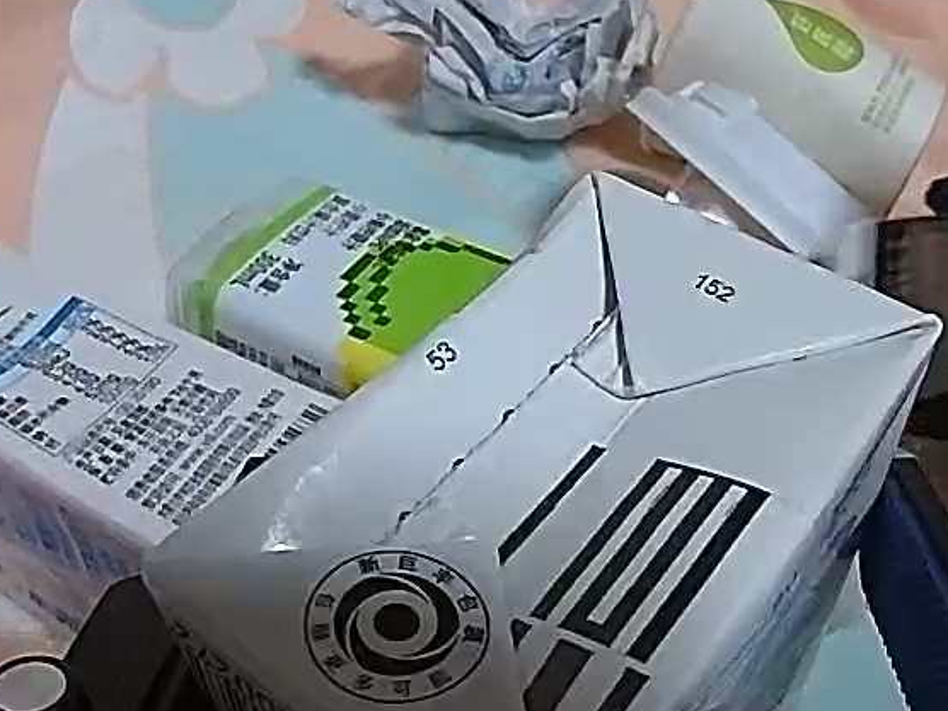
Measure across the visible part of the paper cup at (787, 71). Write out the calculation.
Real span ≈ 8.2 cm
Opposite edges: (686, 12), (922, 149)
Span in pixels = √((922 − 686)² + (149 − 12)²) = 273 px
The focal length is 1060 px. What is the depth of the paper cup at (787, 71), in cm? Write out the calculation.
Depth = focal length × real span ÷ span in pixels = 1060 × 8.2 ÷ 273 = 31.8 cm
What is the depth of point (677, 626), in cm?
7.1
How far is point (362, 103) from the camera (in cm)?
37.1
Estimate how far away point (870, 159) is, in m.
0.308
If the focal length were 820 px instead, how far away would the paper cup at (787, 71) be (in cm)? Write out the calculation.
Depth = focal length × real span ÷ span in pixels = 820 × 8.2 ÷ 273 = 24.6 cm
